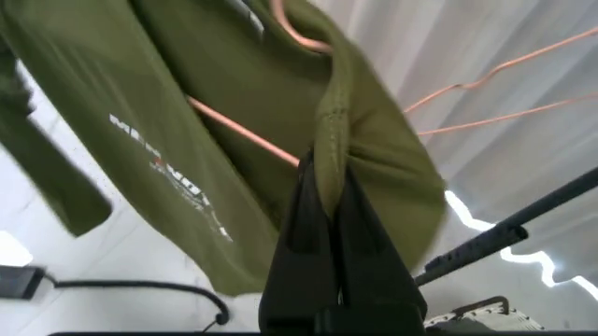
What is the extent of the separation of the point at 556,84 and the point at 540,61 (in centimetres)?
9.1

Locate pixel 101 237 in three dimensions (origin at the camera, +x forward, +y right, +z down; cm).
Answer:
(110.2, -72.4, 25.8)

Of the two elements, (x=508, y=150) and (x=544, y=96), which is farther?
(x=508, y=150)

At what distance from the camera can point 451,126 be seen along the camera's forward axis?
112.7 cm

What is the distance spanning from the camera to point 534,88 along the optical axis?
0.90 meters

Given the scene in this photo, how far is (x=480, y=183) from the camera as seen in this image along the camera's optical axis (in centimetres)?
123.2

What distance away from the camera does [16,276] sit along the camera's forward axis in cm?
94.4

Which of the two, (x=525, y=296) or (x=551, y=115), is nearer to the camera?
(x=551, y=115)

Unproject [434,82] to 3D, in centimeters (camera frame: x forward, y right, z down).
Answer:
(107.2, 49.3, -30.7)

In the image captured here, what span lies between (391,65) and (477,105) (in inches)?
13.11

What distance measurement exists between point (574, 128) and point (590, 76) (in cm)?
17.0

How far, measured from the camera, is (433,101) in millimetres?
1105

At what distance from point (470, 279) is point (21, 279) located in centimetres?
162.0

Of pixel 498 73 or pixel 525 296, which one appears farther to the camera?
pixel 525 296

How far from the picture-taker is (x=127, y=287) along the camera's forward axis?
3.354ft

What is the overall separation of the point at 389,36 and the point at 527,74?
44.4 cm

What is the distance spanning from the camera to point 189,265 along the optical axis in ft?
3.58

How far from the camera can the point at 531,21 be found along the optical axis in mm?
806

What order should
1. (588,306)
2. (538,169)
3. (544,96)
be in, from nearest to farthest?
(544,96)
(538,169)
(588,306)

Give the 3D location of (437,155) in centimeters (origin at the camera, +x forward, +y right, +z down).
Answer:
(124.0, 58.4, -5.3)

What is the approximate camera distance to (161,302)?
3.331 ft

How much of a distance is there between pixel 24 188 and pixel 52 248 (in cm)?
30.6

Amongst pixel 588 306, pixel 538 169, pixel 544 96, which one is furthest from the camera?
pixel 588 306
